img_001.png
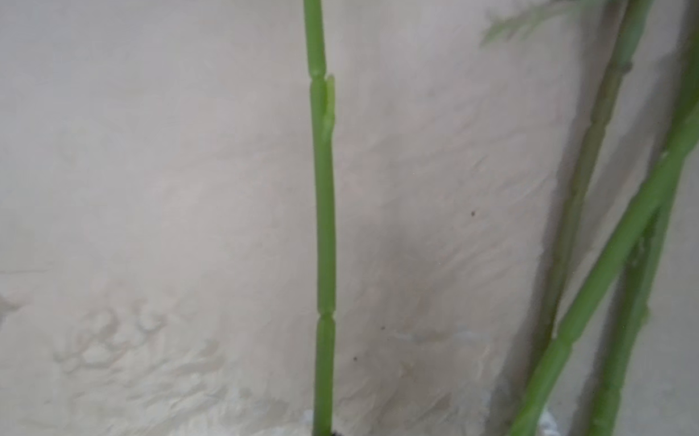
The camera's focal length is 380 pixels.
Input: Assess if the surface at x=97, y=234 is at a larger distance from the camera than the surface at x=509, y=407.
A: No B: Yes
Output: B
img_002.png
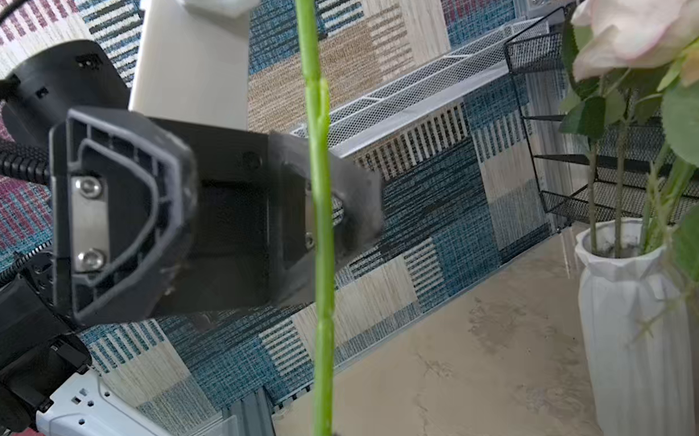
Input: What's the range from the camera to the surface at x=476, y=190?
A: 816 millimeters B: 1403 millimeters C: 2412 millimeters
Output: A
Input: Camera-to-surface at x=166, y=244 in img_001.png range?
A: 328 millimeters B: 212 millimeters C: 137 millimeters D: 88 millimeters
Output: C
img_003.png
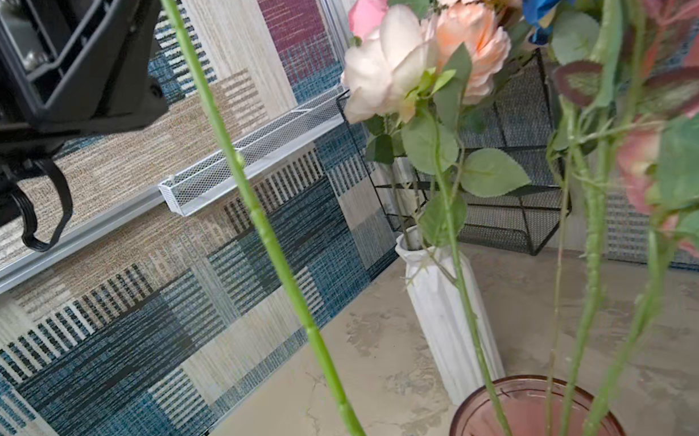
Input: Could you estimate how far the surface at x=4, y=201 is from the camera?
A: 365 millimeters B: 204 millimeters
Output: B
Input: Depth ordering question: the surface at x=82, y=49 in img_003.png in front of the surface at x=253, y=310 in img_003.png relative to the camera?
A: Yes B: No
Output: A
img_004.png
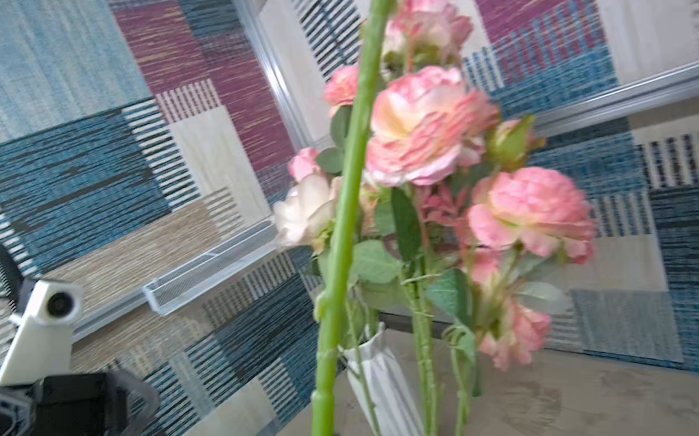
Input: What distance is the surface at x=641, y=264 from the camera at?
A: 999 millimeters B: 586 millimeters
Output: B
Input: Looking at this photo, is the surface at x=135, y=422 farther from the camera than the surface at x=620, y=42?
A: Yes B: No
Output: B
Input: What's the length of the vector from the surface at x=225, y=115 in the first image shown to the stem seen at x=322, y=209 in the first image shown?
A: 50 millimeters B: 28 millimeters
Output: A
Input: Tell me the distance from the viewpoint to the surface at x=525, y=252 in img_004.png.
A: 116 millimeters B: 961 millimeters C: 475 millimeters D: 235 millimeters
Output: D
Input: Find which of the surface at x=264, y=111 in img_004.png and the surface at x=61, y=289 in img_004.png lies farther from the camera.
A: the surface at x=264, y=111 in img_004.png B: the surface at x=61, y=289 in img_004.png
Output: A
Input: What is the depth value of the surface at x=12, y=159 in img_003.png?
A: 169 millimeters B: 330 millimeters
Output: A
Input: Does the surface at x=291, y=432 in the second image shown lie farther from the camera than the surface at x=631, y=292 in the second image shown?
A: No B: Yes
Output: B
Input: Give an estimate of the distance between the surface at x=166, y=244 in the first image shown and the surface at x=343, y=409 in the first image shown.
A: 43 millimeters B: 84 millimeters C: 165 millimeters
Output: B
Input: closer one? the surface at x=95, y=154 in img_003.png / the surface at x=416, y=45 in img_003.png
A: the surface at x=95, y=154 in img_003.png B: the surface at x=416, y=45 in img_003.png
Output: B
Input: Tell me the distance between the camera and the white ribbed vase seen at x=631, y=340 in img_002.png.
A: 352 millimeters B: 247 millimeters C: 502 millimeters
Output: A
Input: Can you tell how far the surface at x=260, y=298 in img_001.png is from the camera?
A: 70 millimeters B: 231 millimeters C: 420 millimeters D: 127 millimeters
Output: D
